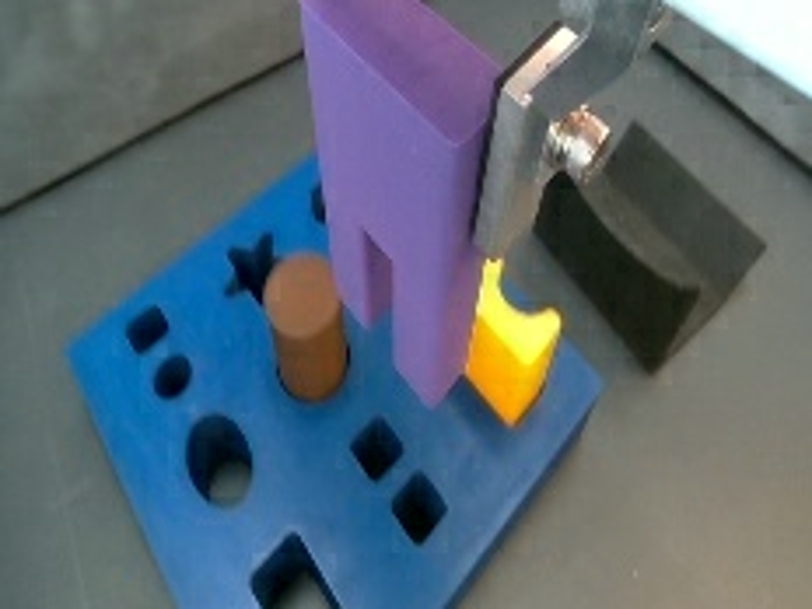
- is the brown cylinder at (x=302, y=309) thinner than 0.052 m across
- Yes
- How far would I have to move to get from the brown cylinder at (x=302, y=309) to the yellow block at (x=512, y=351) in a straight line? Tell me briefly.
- Close to 0.107 m.
